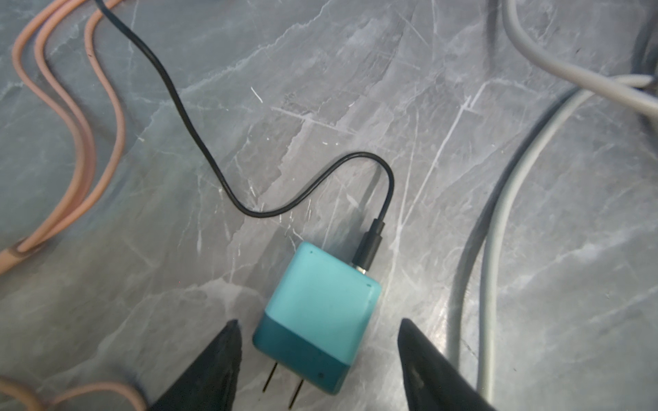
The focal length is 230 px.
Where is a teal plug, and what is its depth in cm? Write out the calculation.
Location: (320, 291)
Edge pixels: (273, 293), (361, 341)
Span in the image = √((361 - 273)² + (341 - 293)²) = 100 px
Real span ≈ 4.0 cm
Depth = focal length · real span / span in the image = 230 · 4.0 / 100 = 9.2 cm
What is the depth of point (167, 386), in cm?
11.2
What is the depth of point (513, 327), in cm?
11.8
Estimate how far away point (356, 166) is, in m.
0.132
